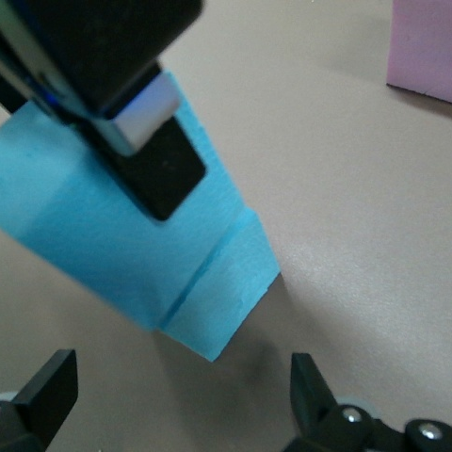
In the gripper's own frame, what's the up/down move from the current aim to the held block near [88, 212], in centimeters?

up: 7.1 centimeters

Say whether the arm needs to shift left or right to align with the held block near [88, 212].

left

